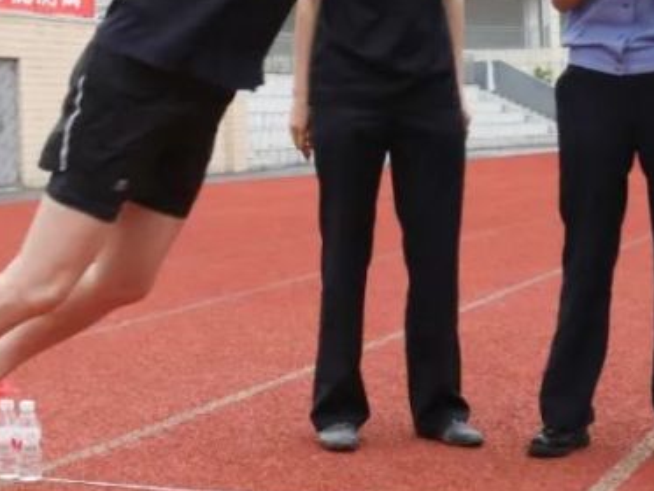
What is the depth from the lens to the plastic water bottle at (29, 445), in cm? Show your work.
Edges: (28, 398), (31, 481)
Physical size across the view: about 20.6 cm
Size in the image = sqrt((31 - 28)^2 + (481 - 398)^2) = 83 px
Focal length: about 1770 px
Distance from the camera = focal length * physical size / size in the image = 1770 * 20.6 / 83 = 439.3 cm
